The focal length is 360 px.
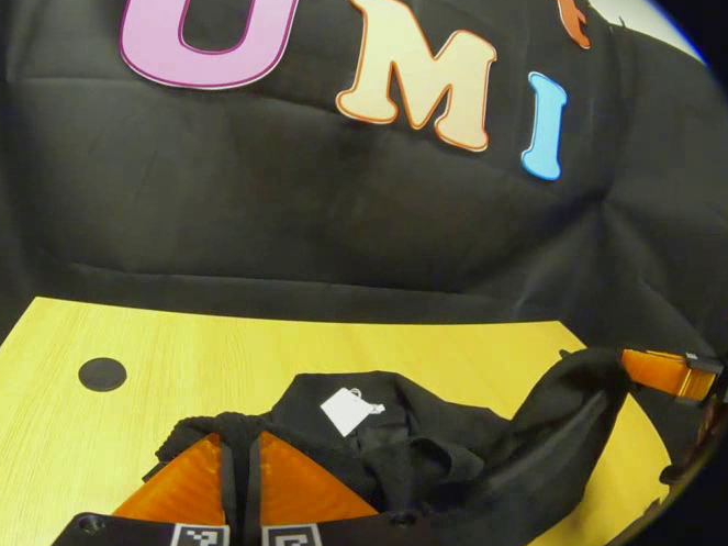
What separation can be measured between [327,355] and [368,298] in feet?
1.051

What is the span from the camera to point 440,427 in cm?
33.2

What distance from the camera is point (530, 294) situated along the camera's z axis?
38.74 inches

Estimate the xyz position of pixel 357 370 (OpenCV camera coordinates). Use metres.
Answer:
(-0.003, 0.137, 0.423)

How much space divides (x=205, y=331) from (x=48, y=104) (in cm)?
47.3

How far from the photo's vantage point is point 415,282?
2.548 feet

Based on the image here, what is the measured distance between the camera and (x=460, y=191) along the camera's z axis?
2.258ft

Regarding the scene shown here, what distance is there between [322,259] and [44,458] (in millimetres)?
558

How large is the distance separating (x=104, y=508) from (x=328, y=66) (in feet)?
2.179

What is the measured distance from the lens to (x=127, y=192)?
0.433 meters

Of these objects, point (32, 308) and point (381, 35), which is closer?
point (32, 308)

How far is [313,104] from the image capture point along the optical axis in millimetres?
486

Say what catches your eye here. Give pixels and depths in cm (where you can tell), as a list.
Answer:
- white tag [350, 410]: 33.2 cm
- yellow wooden table [48, 441]: 16.4 cm
- black garment [422, 463]

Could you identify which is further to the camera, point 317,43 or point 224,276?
point 224,276

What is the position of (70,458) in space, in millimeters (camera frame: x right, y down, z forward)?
(-212, 177, 164)

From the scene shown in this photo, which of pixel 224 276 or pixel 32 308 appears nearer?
pixel 32 308

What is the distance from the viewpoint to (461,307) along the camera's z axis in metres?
0.868

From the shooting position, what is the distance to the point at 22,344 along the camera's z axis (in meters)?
0.230
